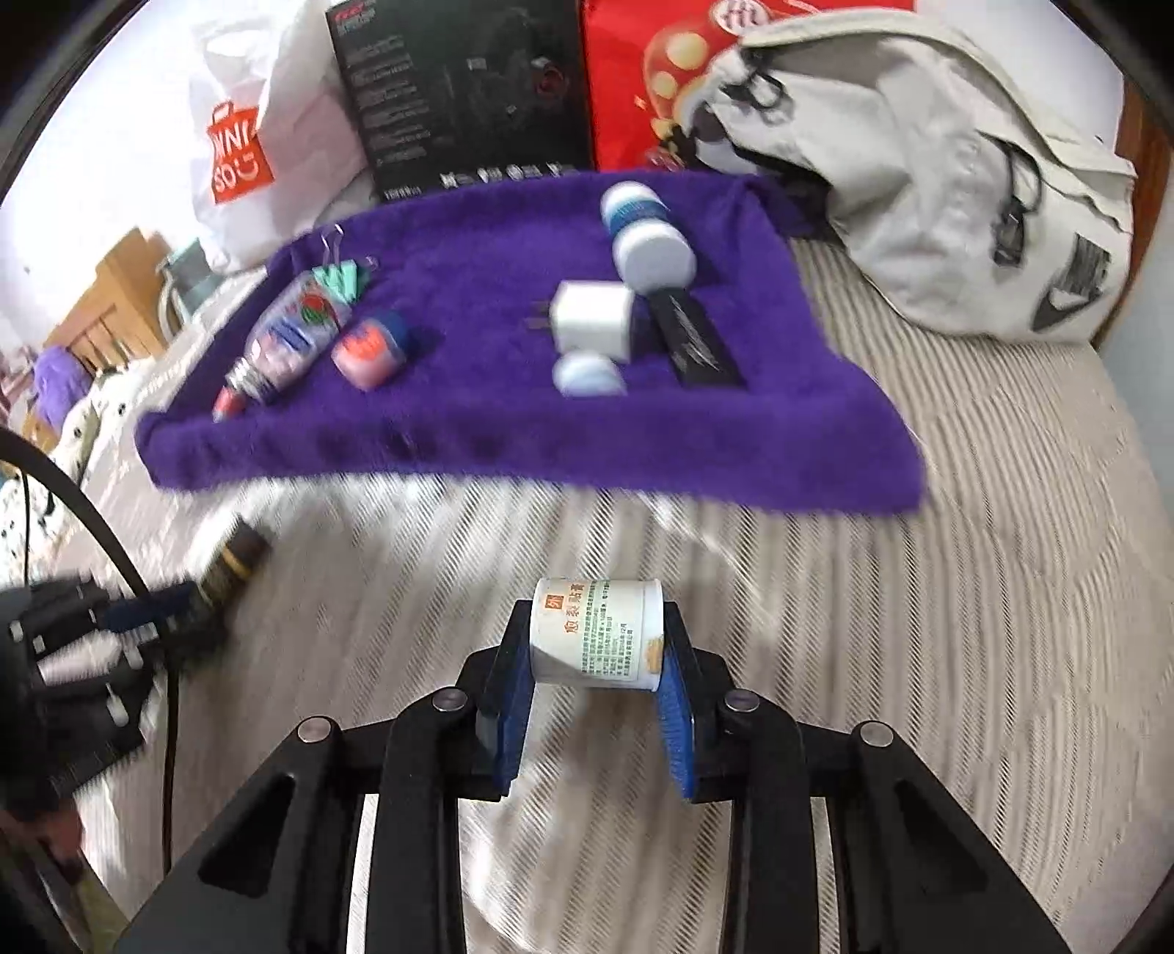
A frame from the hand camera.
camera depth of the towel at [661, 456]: 13.6 centimeters.
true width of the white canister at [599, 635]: 3.1 centimeters.
